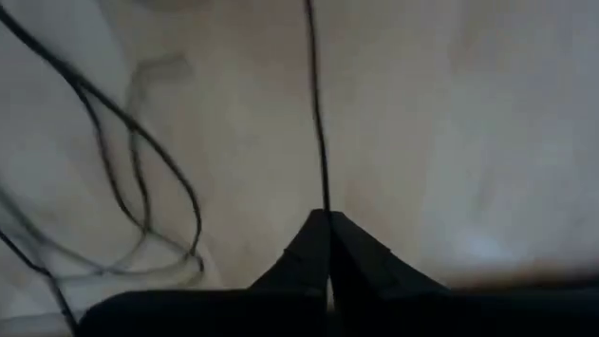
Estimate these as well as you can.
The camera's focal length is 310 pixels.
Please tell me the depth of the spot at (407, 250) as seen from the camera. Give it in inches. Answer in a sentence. From the lens, the spot at (407, 250) is about 8.1 inches away.
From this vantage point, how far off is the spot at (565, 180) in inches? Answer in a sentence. The z-distance from the camera to the spot at (565, 180) is 6.8 inches.
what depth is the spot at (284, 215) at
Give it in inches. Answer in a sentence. The z-distance from the camera to the spot at (284, 215) is 6.9 inches.
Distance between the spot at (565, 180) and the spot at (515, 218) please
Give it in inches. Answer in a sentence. Between the spot at (565, 180) and the spot at (515, 218), the distance is 1.4 inches.
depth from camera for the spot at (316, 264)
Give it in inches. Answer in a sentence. The image puts the spot at (316, 264) at a depth of 2.6 inches.
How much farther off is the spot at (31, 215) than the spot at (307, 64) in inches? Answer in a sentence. In this image, the spot at (31, 215) is behind the spot at (307, 64) by roughly 1.6 inches.
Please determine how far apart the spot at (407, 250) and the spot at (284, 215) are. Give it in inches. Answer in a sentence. distance from the spot at (407, 250) to the spot at (284, 215) is roughly 3.6 inches
